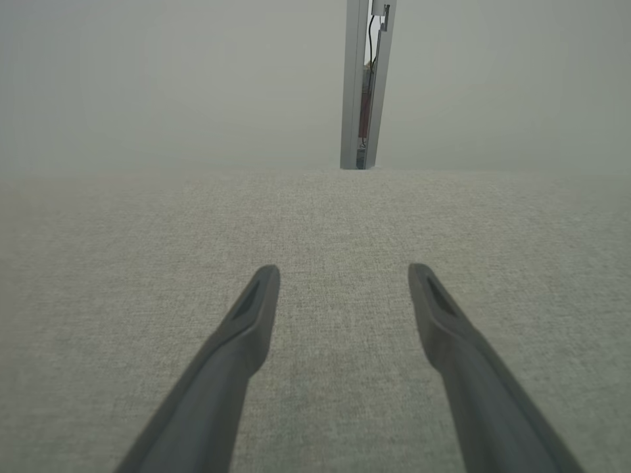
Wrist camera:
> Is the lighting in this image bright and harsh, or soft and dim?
Soft and rather dim.
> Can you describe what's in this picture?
Two dark gripper fingers reach over a plain, grey-beige textured surface, with a grey metal post standing at the far edge against a pale background.
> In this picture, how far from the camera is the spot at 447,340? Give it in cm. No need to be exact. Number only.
7
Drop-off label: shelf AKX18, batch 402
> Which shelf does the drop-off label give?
The label gives shelf AKX18.
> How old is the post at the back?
The photo doesn't show how old the post is.
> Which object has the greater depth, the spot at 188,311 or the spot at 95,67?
spot at 95,67
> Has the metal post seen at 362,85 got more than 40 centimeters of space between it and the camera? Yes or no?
Yes
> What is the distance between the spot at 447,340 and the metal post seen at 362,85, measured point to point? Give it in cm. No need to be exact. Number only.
54
